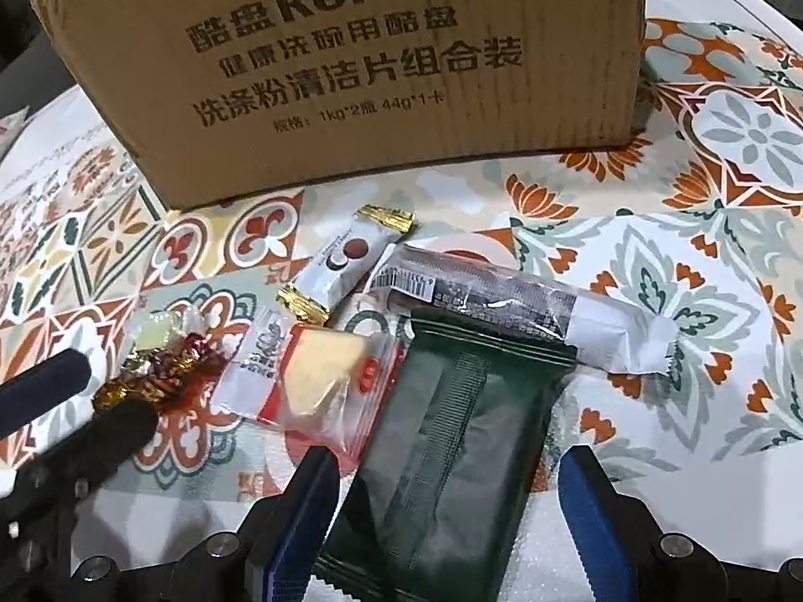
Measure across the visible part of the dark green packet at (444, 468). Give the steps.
Physical span ≈ 4.8 cm
Edges: (370, 439), (525, 500)
Span in pixels = √((525 − 370)² + (500 − 439)²) = 167 px
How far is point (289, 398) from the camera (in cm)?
14.5
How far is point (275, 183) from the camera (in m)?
0.20
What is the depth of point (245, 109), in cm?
16.2
